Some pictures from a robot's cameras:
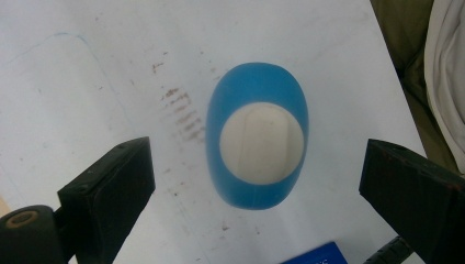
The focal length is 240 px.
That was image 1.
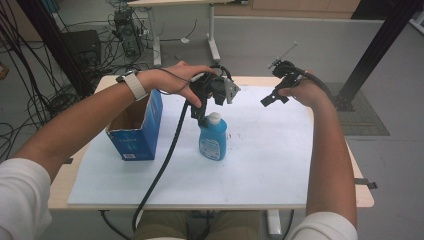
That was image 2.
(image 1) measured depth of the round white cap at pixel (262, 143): 9 cm
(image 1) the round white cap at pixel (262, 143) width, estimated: 3 cm
